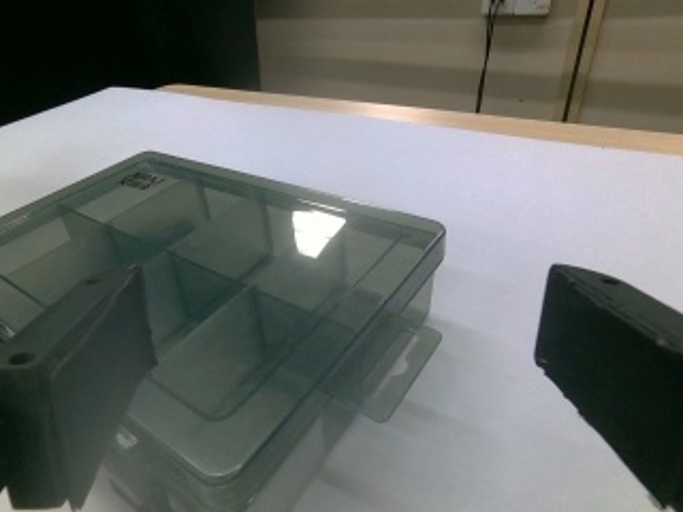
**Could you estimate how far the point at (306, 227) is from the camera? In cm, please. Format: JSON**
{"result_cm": 20.8}

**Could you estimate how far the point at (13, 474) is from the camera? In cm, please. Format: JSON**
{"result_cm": 5.9}

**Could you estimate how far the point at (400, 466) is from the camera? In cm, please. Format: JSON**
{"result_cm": 15.8}

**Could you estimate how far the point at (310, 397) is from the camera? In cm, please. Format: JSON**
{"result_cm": 13.0}

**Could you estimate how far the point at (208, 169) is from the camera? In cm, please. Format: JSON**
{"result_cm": 25.7}

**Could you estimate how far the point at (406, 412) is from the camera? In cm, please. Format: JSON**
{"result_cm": 17.5}

